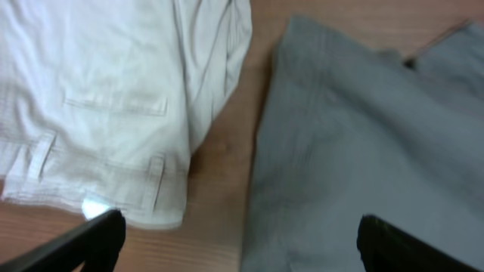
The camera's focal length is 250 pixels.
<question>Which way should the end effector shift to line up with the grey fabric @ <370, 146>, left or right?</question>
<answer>The grey fabric @ <370, 146>? right.</answer>
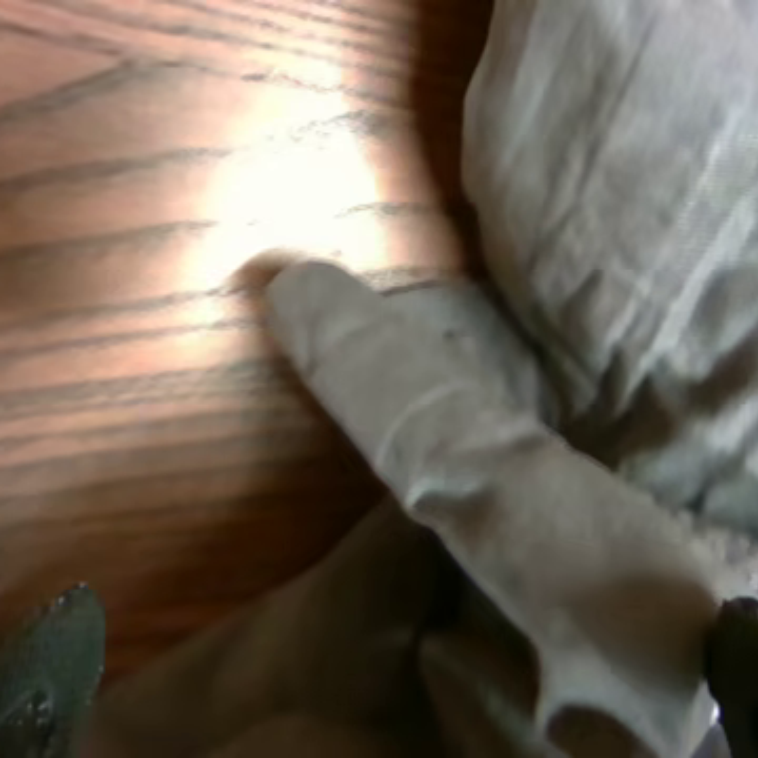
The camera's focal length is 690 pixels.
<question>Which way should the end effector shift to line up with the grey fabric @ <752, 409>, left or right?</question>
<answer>The grey fabric @ <752, 409>? right.</answer>
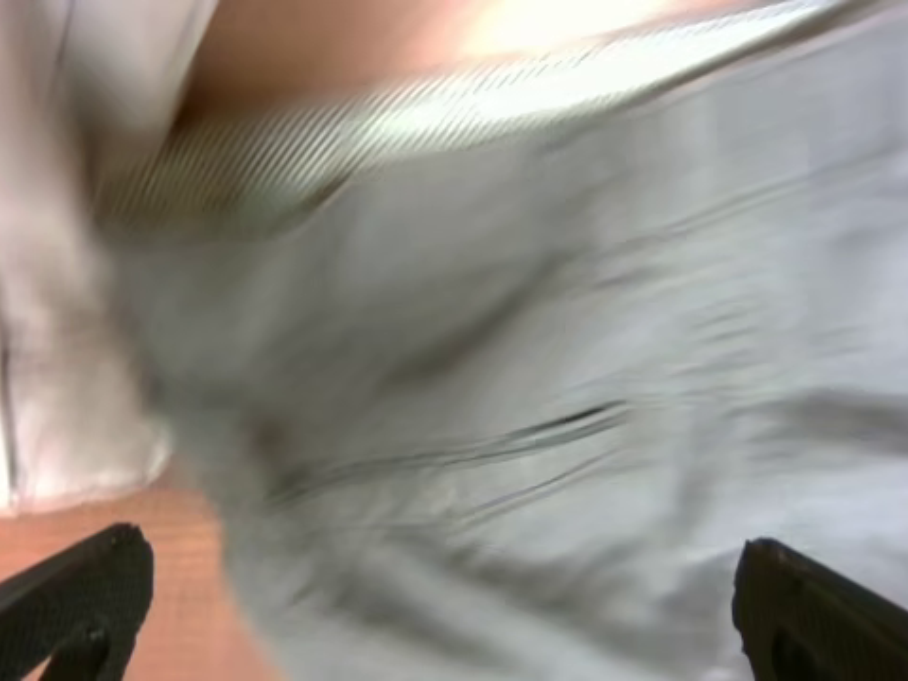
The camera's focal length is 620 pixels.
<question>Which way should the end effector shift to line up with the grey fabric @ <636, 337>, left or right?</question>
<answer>The grey fabric @ <636, 337>? right.</answer>
